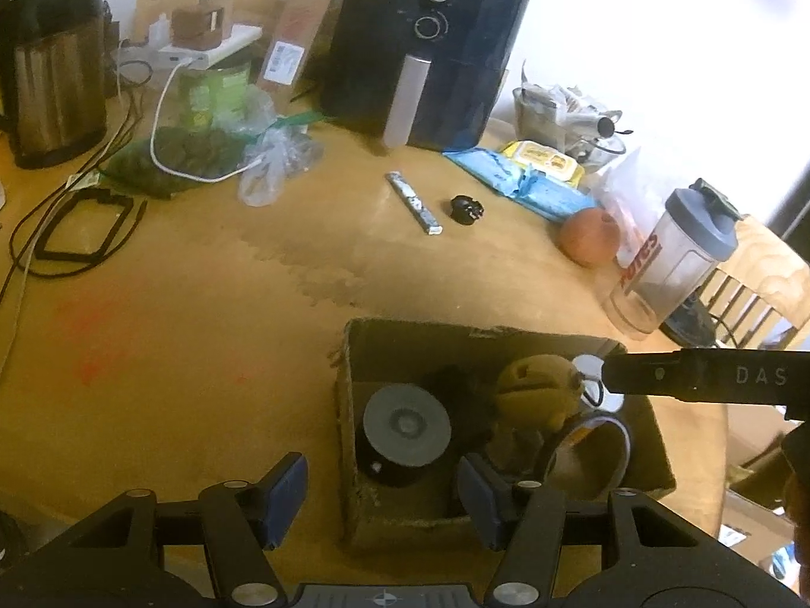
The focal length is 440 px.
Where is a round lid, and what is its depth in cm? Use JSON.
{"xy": [405, 423], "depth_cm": 27.5}
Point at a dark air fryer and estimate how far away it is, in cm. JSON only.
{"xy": [422, 42], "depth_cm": 44.9}
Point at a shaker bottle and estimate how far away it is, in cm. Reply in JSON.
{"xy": [692, 235], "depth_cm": 33.6}
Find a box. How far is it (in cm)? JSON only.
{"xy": [382, 353], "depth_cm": 30.5}
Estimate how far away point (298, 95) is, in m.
0.62
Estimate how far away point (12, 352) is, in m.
0.27
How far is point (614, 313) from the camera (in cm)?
46.0
